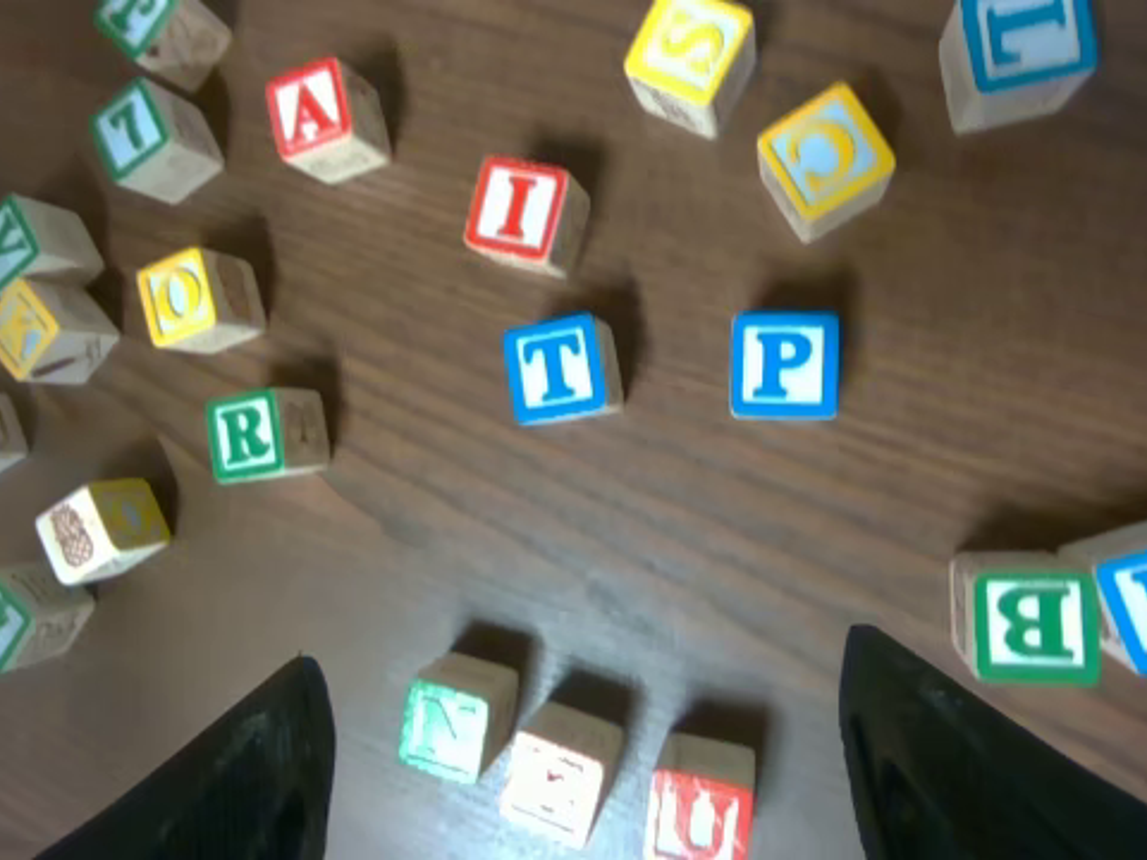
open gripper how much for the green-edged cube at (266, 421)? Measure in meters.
About 0.040 meters
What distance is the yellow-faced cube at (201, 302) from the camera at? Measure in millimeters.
About 278 millimeters
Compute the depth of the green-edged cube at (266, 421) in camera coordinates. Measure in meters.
About 0.271 meters
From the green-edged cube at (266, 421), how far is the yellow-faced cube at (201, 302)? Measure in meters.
About 0.051 meters
